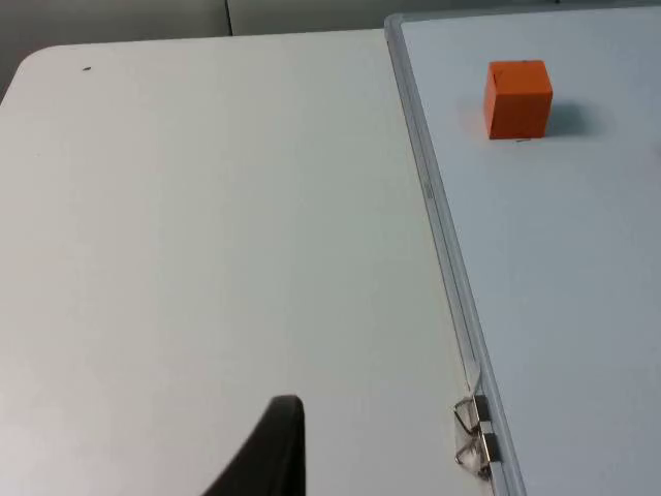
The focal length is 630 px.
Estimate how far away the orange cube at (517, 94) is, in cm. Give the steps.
Real span ≈ 6.8 cm
Edges: (517, 61), (517, 137)
Span in the image = 137 − 61 = 76 px
Distance from the camera = focal length × real span ÷ span in the image = 630 × 6.8 ÷ 76 = 56.4 cm
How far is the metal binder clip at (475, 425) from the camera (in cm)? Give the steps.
Real span ≈ 5.3 cm
Edges: (474, 395), (478, 476)
Span in the image = √((478 − 474)² + (476 − 395)²) = 81 px
Distance from the camera = focal length × real span ÷ span in the image = 630 × 5.3 ÷ 81 = 41.2 cm
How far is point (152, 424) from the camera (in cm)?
42.7
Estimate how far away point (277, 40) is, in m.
0.742
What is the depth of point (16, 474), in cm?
40.7
